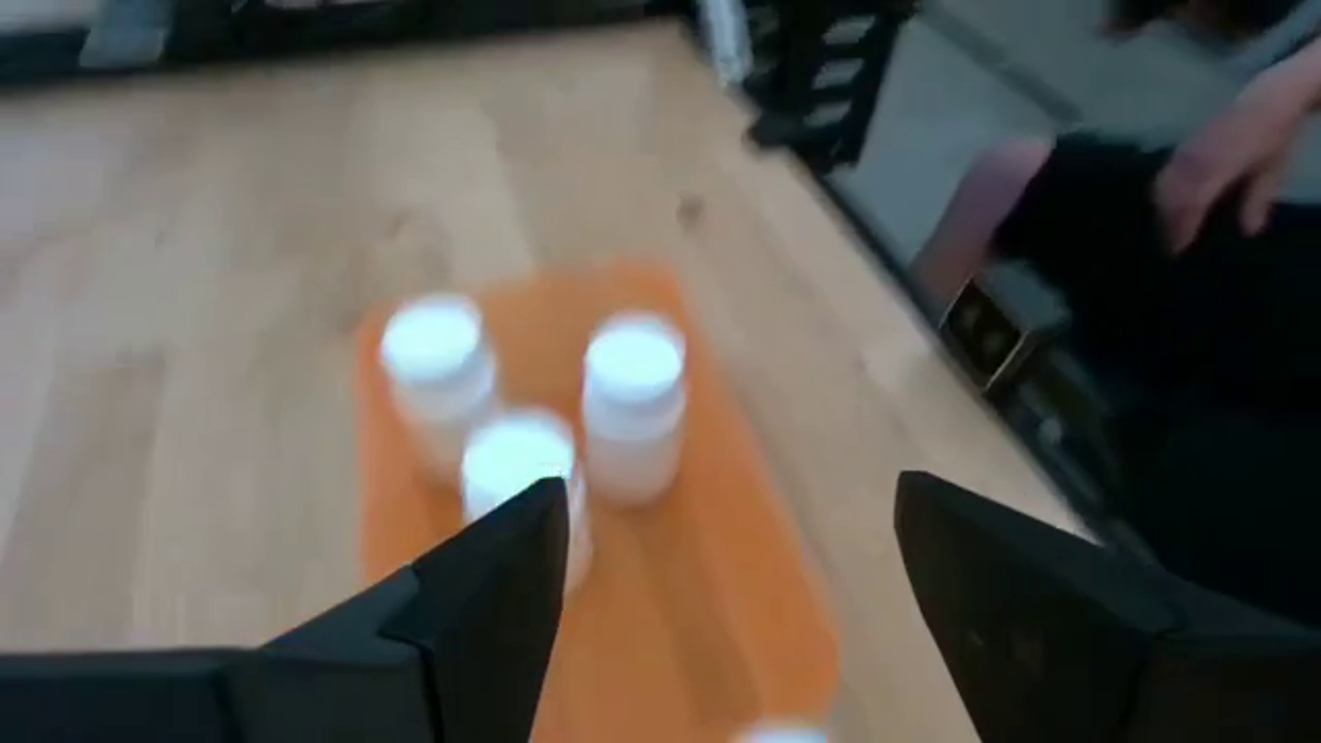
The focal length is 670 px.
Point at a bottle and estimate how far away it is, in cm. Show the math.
Pixel: (634, 399)
Endpoints: (583, 408), (684, 408)
Apparent size = 684 − 583 = 101 px
Physical size ≈ 3.7 cm
Distance = focal length × physical size ÷ apparent size = 670 × 3.7 ÷ 101 = 24.5 cm
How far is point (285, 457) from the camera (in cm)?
28.8
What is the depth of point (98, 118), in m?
0.442
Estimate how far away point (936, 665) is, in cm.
24.7
